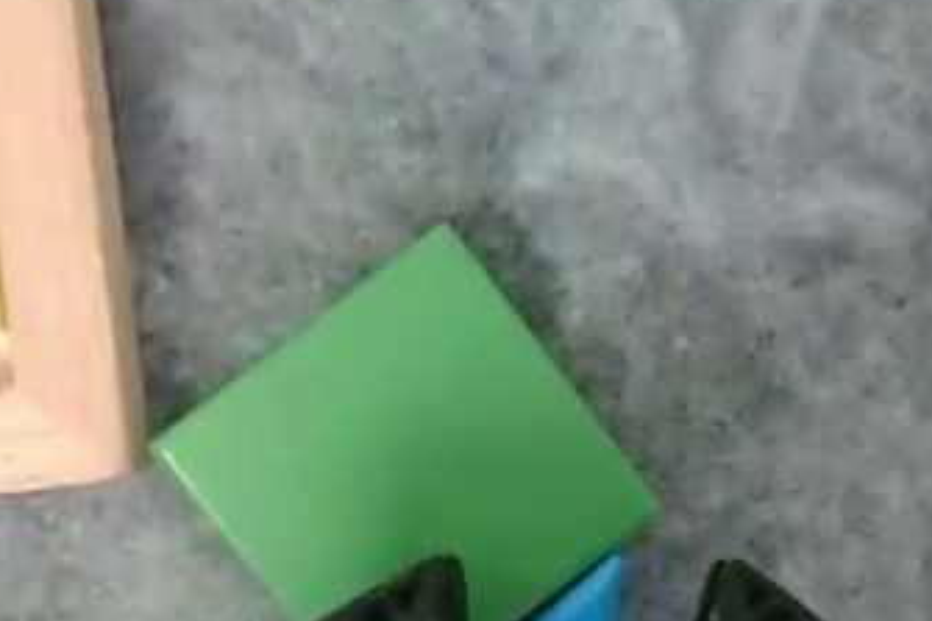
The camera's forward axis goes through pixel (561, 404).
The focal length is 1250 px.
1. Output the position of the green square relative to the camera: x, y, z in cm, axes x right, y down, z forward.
(-1.4, 0.2, 12.0)
